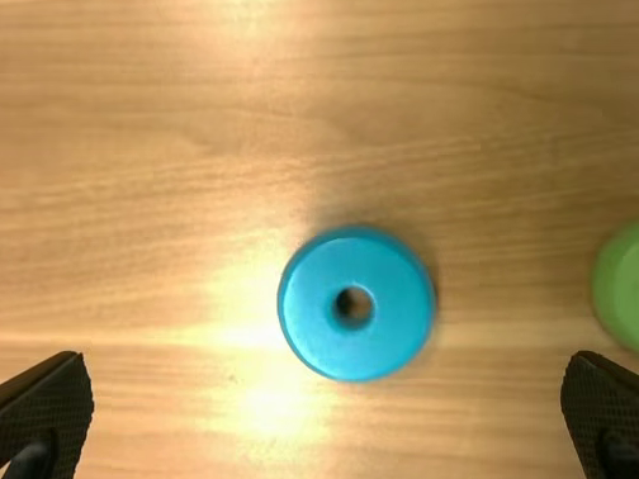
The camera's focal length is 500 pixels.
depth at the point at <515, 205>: 0.202 m
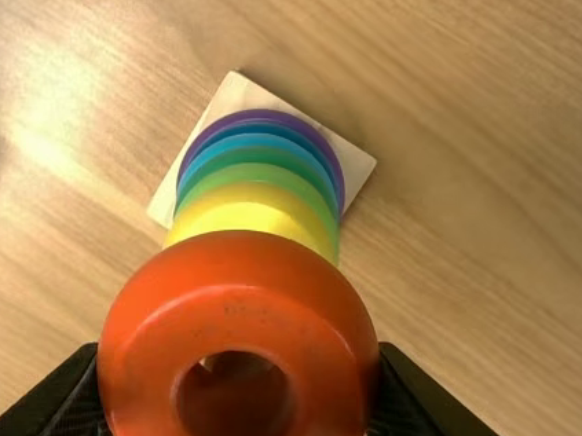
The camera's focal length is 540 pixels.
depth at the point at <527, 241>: 0.295 m
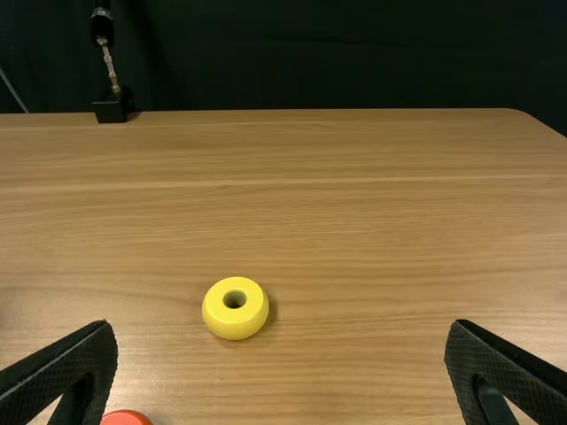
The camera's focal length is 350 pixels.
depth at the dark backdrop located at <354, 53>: 0.619 m
